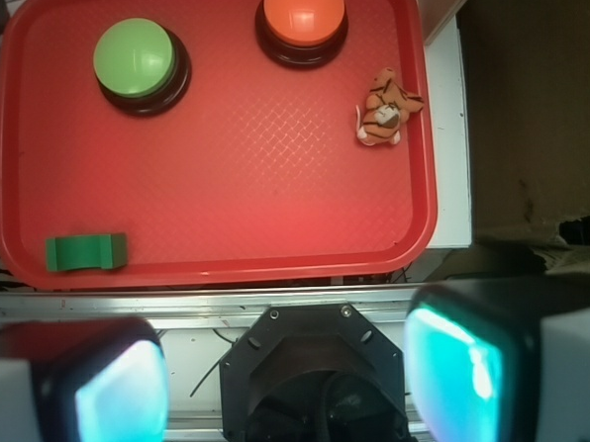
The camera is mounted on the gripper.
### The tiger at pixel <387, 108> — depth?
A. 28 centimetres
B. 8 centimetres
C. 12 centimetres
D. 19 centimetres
A. 28 centimetres

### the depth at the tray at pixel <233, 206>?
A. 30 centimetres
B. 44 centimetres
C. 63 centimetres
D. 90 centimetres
A. 30 centimetres

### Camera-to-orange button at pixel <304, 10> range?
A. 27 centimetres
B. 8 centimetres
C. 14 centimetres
A. 27 centimetres

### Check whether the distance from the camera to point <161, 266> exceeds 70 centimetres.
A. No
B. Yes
A. No

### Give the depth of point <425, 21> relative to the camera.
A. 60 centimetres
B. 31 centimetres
B. 31 centimetres

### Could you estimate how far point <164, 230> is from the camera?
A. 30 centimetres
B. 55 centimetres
A. 30 centimetres

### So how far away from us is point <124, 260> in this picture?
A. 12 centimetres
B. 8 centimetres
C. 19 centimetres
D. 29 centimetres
D. 29 centimetres

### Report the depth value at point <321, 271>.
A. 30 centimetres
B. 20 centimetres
A. 30 centimetres

